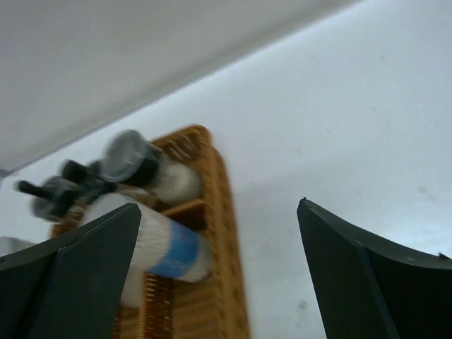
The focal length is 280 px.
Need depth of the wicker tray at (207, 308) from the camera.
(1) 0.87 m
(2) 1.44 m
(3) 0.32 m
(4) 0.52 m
(3)
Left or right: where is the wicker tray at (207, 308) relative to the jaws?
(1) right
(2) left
(2)
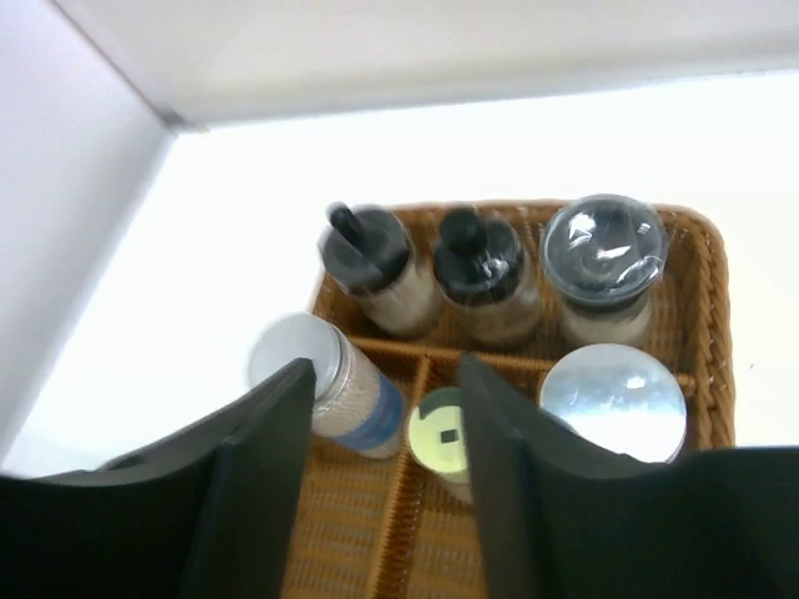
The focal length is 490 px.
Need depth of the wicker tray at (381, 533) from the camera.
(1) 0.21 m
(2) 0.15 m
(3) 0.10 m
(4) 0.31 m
(4)
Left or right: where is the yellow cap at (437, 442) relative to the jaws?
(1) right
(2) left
(1)
